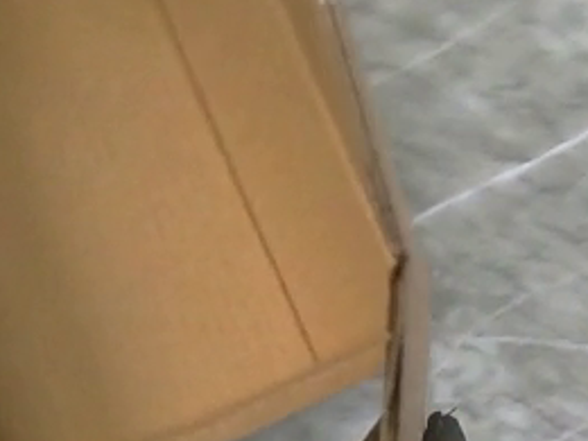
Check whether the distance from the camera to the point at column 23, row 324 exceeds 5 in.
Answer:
yes
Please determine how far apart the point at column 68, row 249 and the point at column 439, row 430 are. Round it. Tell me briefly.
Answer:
approx 6 in
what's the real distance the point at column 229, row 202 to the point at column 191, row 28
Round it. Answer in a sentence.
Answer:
The distance is about 2 in.
